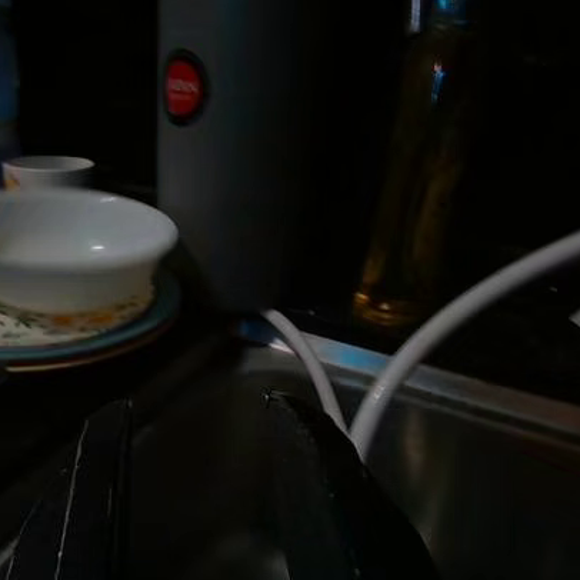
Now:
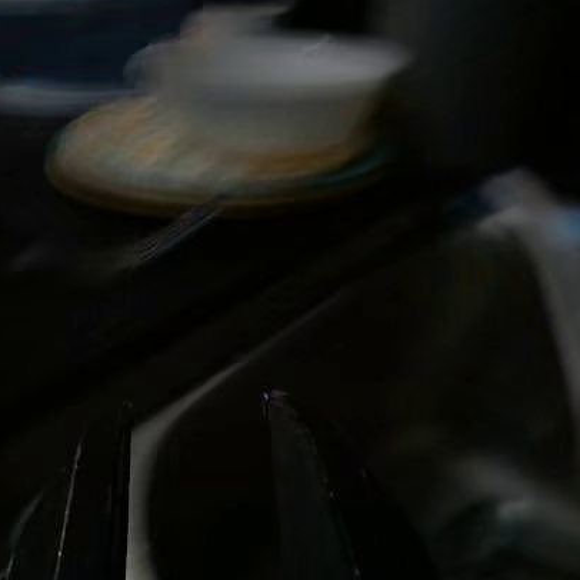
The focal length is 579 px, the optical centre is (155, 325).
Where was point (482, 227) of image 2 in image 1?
[262, 357]
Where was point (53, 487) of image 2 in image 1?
on the gripper
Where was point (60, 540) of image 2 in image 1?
on the gripper
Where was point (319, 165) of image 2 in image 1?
[112, 320]
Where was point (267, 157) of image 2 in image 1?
[67, 314]
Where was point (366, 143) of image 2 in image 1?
[155, 296]
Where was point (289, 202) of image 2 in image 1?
[84, 359]
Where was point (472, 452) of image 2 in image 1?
[280, 552]
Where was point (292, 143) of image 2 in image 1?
[87, 302]
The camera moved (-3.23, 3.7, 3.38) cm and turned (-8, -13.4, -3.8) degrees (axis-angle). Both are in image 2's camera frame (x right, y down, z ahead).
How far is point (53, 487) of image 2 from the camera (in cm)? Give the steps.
In image 1: it moves with the camera, so can't triangulate
Depth ~ 7.8 cm
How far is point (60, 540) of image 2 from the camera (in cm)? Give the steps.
In image 1: it moves with the camera, so can't triangulate
Depth ~ 7.0 cm
